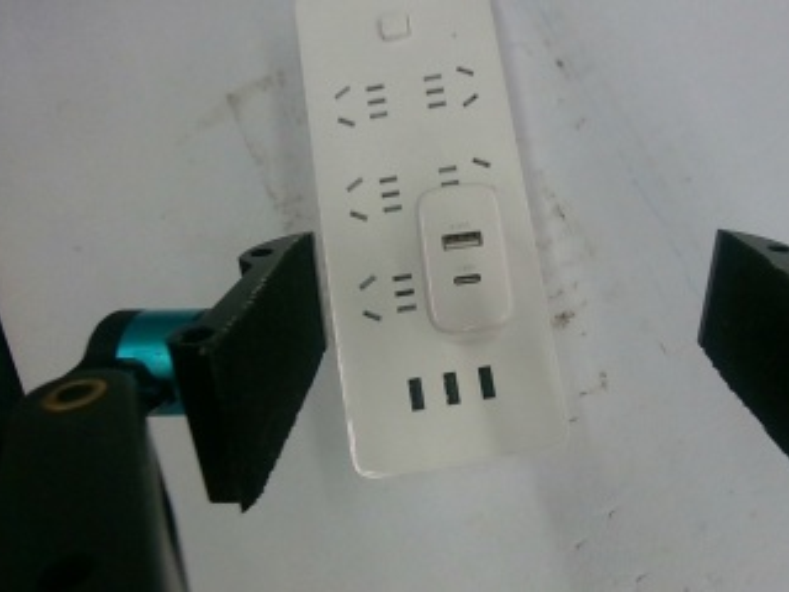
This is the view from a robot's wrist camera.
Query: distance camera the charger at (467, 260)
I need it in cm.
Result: ~21.8 cm
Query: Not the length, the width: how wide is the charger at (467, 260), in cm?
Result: ~3.5 cm
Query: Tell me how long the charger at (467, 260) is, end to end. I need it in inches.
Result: ~2.3 in
